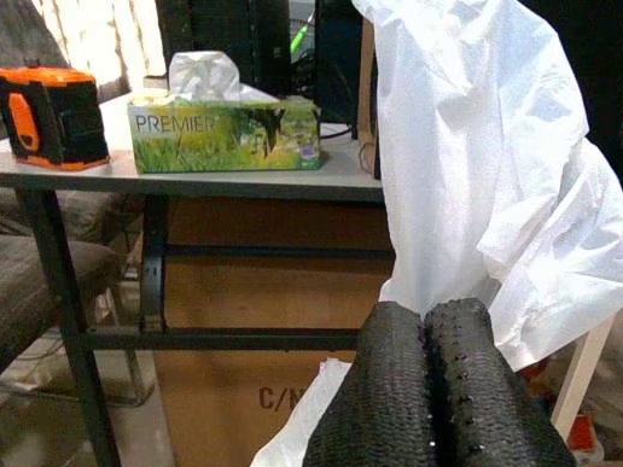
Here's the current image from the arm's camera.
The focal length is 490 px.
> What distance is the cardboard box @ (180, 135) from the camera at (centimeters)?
47.3
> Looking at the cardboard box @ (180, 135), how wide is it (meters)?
0.066
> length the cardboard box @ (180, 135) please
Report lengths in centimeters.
17.9
